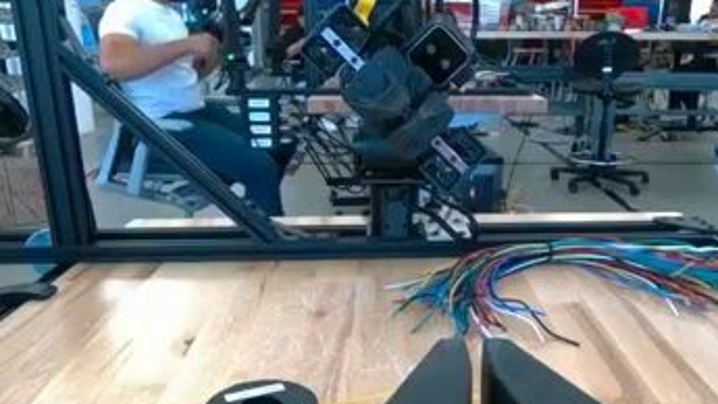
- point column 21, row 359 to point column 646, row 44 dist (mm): 3902
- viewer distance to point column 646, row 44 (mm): 3794
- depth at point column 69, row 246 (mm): 763
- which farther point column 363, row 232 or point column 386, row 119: point column 363, row 232
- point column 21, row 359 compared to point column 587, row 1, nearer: point column 21, row 359
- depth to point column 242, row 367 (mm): 511
